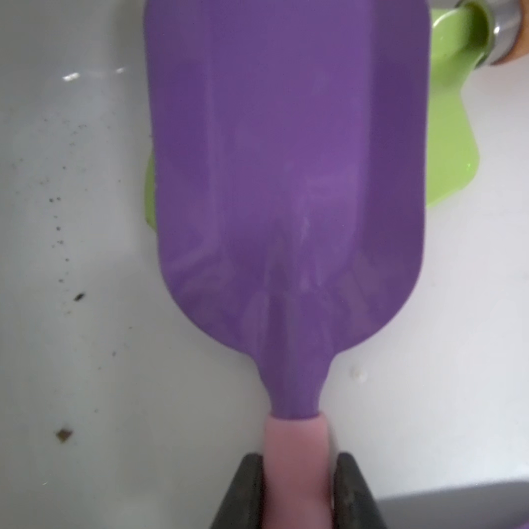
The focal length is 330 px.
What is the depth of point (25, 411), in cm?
9.4
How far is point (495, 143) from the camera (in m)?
0.103
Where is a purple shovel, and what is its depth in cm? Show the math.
Position in the image: (288, 85)
Edges: (173, 297), (407, 297)
Span in the image = 407 − 173 = 234 px
Physical span ≈ 6.4 cm
Depth = focal length × physical span ÷ span in the image = 330 × 6.4 ÷ 234 = 9.0 cm
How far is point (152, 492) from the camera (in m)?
0.094
